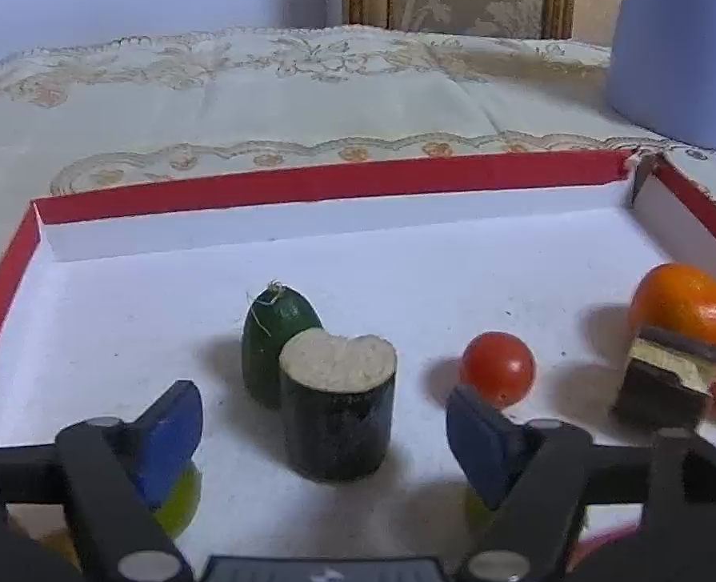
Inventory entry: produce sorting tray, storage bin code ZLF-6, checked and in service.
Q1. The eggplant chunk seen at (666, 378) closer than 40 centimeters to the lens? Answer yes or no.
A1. Yes.

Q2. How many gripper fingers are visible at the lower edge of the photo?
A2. There are two gripper fingers visible.

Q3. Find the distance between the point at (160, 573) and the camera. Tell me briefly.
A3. The depth is 6.0 centimeters.

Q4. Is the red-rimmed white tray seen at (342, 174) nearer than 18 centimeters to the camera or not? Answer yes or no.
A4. No.

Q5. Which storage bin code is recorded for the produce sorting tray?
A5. ZLF-6

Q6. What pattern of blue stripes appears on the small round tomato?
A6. It has no stripes; it is plain red.

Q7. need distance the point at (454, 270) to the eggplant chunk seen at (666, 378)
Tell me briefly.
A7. Roughly 11.0 centimeters in a straight line.

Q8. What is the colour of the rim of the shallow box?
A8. Red

